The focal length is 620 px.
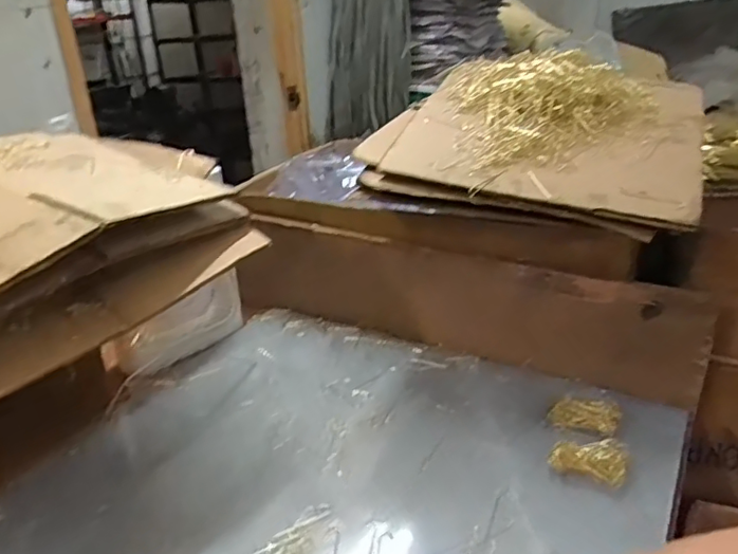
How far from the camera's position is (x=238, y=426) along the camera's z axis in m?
0.727

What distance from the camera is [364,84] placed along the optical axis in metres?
1.828

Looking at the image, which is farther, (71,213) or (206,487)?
(206,487)

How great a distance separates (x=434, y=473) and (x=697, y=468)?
0.398m

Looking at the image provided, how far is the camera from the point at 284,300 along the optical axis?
39.25 inches

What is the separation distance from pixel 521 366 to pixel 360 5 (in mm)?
1321

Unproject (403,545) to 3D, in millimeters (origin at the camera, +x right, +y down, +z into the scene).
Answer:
(30, 235, 539)

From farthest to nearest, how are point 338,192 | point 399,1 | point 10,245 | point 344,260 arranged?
point 399,1
point 338,192
point 344,260
point 10,245

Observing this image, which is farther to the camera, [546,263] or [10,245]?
[546,263]

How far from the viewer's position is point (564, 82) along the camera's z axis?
79.7cm

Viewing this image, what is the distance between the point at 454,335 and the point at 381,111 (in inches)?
44.99

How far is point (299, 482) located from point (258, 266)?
438 millimetres

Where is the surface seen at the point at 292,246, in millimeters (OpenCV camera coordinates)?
(-118, -46, 946)

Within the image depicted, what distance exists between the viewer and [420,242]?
832 millimetres

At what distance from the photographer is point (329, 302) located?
96.0 centimetres

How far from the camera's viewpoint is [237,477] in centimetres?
65.0

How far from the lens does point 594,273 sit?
73.9 centimetres

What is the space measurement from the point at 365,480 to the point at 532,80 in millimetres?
540

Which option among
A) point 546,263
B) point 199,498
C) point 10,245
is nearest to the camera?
point 10,245

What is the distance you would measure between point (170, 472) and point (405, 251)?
0.406 m

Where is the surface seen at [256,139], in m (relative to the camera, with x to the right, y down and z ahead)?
(-0.357, -0.438, 1.952)

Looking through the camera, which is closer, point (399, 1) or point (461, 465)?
point (461, 465)

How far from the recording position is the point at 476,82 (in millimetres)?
862
